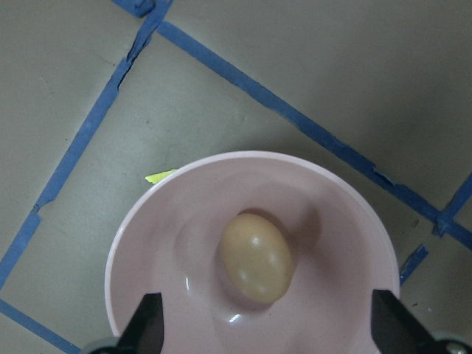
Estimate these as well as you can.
> how much to nudge the hand left or right for the pink bowl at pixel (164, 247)
Round it.
6cm left.
> The egg: nearer than 2.7cm to the end effector's fingertips?
No.
> how far ahead along the gripper direction is the pink bowl
Round it.
6cm.
